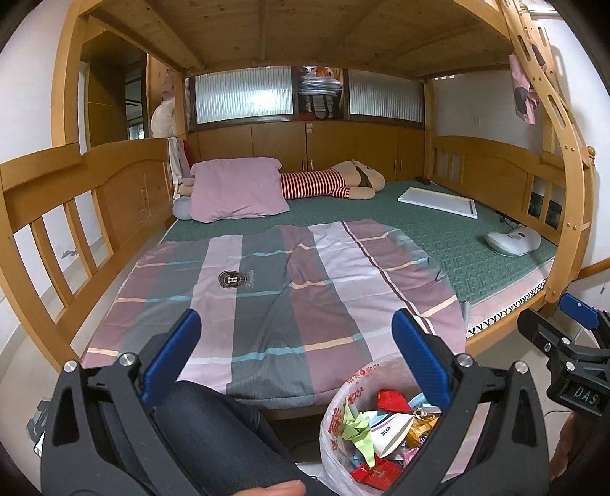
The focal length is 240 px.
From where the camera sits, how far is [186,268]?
2.306ft

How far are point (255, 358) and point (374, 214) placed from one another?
2.881 feet

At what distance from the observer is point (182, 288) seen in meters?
0.61

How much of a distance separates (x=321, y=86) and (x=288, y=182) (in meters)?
0.99

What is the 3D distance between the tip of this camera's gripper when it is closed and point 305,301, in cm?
43.3

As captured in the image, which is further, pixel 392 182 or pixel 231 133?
pixel 392 182

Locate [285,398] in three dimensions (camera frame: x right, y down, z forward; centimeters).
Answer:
(-1.7, 26.4, 34.4)

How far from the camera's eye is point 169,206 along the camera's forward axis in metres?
1.14

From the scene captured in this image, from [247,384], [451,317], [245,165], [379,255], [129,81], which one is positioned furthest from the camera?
[129,81]

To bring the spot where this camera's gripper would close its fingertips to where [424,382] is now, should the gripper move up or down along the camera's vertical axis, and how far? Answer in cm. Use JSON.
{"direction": "down", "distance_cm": 2.2}

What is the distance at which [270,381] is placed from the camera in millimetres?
360

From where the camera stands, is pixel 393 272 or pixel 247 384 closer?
pixel 247 384

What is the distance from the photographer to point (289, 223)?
102.1cm

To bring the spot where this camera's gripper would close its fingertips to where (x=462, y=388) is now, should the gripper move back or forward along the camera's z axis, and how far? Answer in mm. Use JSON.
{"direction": "back", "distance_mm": 80}

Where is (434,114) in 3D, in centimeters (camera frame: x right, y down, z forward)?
(116.6, -110.2, 149.0)

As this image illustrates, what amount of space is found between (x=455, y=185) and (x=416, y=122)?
64.3 centimetres

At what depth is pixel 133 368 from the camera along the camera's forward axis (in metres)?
0.06

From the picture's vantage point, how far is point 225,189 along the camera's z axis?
1122 mm

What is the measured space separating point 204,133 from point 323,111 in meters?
0.92

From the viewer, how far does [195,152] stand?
57.44 inches

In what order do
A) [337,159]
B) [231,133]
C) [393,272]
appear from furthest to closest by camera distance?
[337,159] > [231,133] > [393,272]

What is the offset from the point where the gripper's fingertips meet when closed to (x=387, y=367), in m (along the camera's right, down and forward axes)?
(0.153, 0.168, 0.200)

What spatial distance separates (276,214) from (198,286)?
1.953ft

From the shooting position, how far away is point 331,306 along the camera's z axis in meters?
0.53

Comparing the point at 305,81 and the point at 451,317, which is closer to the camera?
the point at 451,317

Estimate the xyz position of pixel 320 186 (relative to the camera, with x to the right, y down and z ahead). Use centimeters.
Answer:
(14.3, -34.7, 133.7)

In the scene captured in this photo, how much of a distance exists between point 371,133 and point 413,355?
1825mm
